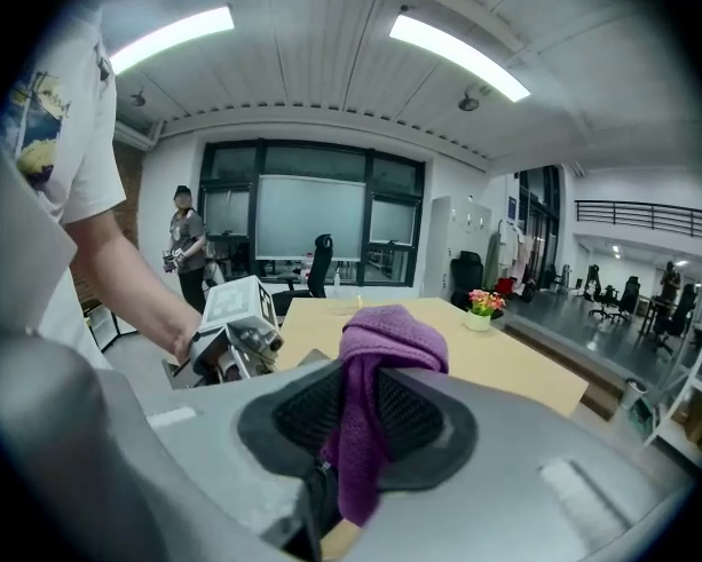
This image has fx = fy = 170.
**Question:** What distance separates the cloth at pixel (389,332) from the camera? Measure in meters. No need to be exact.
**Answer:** The cloth at pixel (389,332) sits about 0.10 m away.

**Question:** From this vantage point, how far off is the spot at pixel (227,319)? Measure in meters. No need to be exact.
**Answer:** I'd estimate 0.16 m.

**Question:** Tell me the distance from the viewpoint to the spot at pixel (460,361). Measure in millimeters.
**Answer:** I'd say 493 mm.

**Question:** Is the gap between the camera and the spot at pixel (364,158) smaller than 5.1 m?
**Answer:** yes

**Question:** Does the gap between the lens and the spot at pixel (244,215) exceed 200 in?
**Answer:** no

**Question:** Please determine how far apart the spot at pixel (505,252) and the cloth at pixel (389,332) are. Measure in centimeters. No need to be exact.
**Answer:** Best guess: 359 cm.

